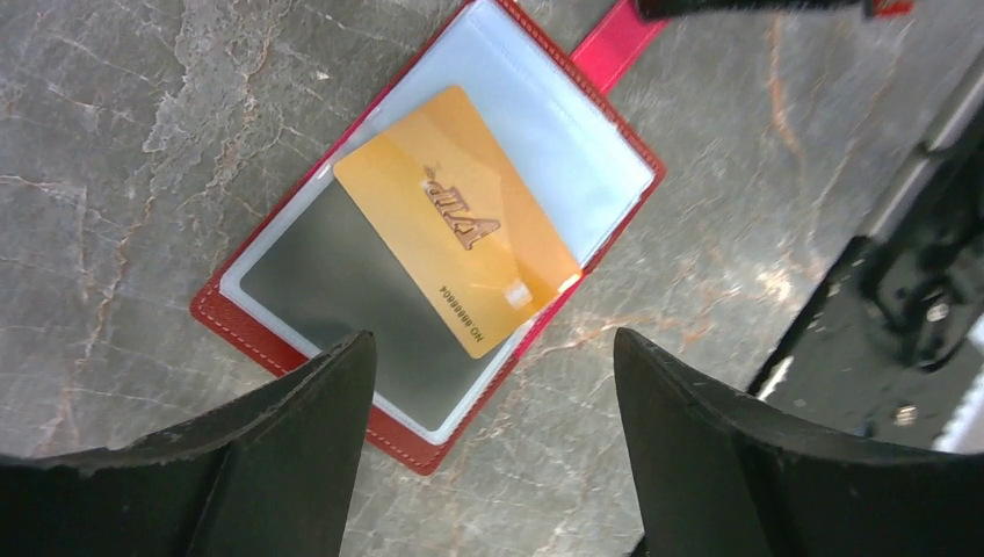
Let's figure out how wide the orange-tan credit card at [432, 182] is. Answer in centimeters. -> 5.4 centimeters or so.
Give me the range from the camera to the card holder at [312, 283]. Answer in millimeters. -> It's 169 millimeters away.
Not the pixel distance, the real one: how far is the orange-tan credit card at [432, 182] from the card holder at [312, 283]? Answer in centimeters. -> Close to 5.4 centimeters.
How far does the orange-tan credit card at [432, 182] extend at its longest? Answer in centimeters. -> My estimate is 8.4 centimeters.
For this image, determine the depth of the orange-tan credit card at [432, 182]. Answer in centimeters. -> Estimated at 17.7 centimeters.
